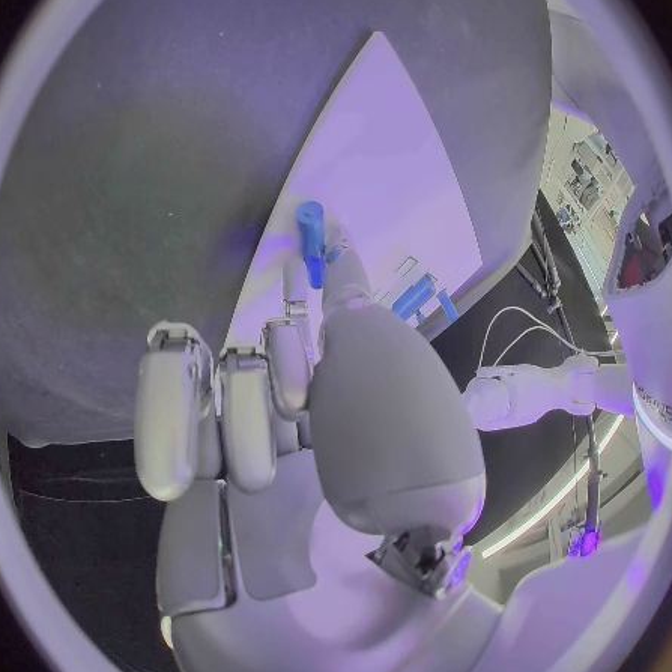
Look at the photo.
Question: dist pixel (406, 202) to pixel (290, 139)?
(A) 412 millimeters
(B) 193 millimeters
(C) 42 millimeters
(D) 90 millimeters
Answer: (D) 90 millimeters

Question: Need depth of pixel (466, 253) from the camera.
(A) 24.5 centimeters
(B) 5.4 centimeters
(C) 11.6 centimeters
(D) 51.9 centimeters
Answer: (A) 24.5 centimeters

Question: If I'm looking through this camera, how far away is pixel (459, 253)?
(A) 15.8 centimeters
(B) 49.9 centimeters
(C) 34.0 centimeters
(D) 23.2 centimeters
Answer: (D) 23.2 centimeters

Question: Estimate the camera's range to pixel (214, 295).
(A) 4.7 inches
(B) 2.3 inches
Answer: (A) 4.7 inches

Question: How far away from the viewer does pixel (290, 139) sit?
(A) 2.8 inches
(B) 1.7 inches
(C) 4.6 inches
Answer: (A) 2.8 inches

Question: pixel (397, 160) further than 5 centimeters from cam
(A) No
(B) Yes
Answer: (B) Yes

